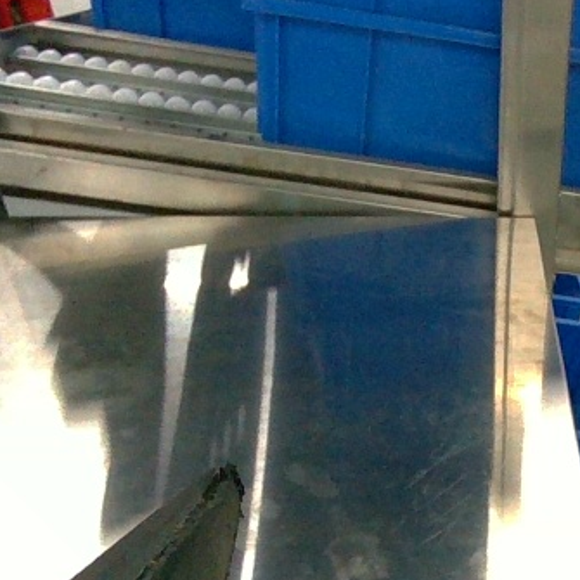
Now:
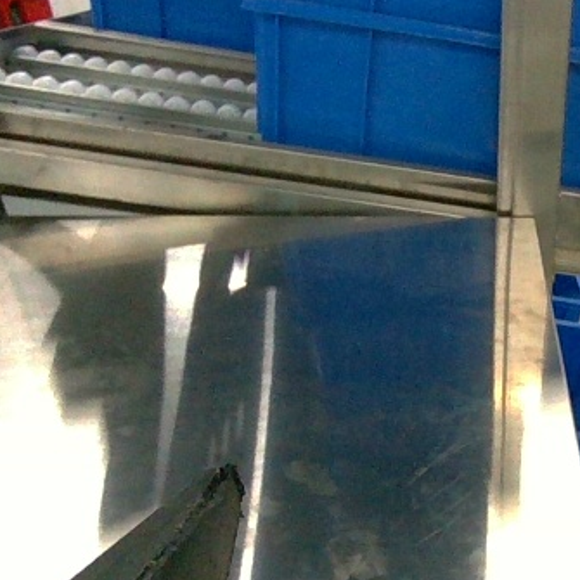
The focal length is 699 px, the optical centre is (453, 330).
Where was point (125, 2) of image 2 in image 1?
[125, 1]
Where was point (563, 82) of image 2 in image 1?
[564, 81]
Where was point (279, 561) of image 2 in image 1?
[280, 564]
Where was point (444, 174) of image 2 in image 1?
[444, 173]
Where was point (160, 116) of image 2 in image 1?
[160, 117]
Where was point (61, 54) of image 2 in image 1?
[61, 54]
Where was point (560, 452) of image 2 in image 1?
[560, 453]
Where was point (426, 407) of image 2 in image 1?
[427, 409]
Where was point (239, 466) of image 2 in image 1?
[240, 467]
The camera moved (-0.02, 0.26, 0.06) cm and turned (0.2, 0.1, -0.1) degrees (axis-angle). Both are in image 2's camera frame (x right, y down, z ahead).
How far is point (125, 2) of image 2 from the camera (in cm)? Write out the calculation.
In image 1: (125, 1)
Lens distortion: small
Corrected for the turn = (125, 1) rotated by (-0.2, -0.1, 0.1) degrees = (125, 3)
Disparity in y = 3 - 2 = 1 px, too small to triangulate
Estimated depth ≈ 116.4 cm
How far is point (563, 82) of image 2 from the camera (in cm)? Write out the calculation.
In image 1: (564, 81)
Lens distortion: small
Corrected for the turn = (564, 81) rotated by (-0.2, -0.1, 0.1) degrees = (563, 84)
Disparity in y = 84 - 82 = 2 px, too small to triangulate
Estimated depth ≈ 66.9 cm
